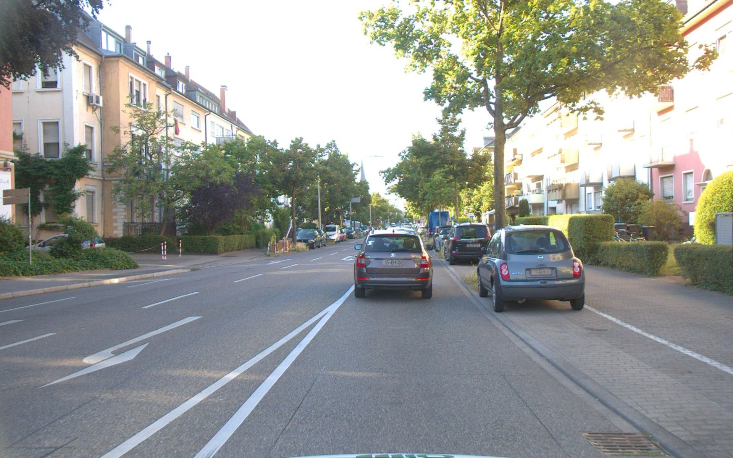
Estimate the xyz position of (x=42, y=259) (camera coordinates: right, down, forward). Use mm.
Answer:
(-12403, 1236, 23194)

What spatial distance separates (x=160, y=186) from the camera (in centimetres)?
4251

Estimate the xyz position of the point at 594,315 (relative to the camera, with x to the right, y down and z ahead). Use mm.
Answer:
(3772, 1462, 10492)

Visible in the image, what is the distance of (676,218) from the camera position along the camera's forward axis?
29.9m

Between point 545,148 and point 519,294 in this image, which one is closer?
point 519,294

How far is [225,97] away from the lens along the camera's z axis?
236 feet

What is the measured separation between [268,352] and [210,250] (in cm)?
3152

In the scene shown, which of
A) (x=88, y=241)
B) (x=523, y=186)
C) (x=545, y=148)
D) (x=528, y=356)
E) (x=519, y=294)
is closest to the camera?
(x=528, y=356)

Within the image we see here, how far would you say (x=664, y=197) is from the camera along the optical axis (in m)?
34.3

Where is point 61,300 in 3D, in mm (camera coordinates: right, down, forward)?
(-7745, 1774, 15334)

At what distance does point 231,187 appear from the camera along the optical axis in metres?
36.9

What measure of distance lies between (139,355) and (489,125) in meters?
13.1

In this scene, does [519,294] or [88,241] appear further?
[88,241]

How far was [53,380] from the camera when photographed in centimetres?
643

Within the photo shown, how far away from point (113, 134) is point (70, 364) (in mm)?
34737

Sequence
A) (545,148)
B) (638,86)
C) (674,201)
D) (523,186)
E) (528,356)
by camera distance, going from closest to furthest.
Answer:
1. (528,356)
2. (638,86)
3. (674,201)
4. (545,148)
5. (523,186)

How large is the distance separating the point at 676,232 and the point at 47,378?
30070mm

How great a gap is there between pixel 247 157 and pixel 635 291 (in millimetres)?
34174

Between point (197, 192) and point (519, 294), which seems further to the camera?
point (197, 192)

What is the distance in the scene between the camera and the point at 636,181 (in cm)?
3367

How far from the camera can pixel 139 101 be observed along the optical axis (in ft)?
138

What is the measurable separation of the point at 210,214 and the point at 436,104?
68.5 feet

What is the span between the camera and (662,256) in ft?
55.6
